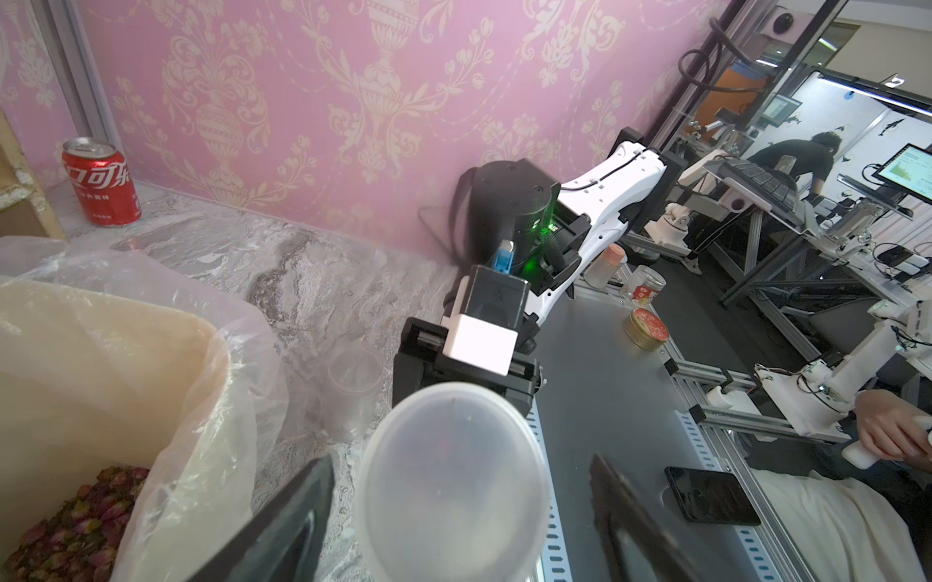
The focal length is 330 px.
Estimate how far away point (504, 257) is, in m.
0.179
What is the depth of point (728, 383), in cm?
78.0
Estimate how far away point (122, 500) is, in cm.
30.2
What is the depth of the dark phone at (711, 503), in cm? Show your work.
True size ≈ 9.7 cm
Endpoints: (709, 524), (715, 471)
Size in the image = sqrt((715 - 709)^2 + (524 - 471)^2) = 53 px
Depth = focal length * true size / size in the image = 330 * 9.7 / 53 = 60.4 cm
